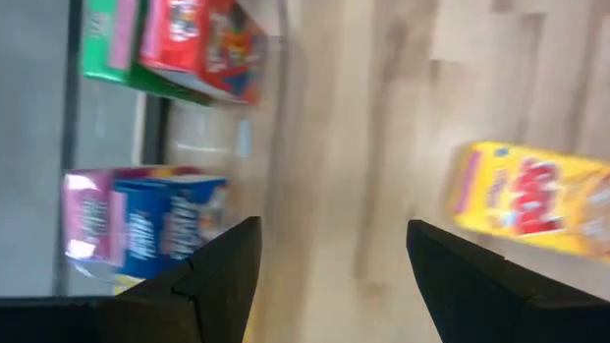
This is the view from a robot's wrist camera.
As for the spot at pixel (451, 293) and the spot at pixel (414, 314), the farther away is the spot at pixel (414, 314).
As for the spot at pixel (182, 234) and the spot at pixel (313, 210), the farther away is the spot at pixel (313, 210).
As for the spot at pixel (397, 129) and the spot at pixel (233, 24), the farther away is the spot at pixel (397, 129).
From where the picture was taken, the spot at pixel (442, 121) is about 0.298 m away.
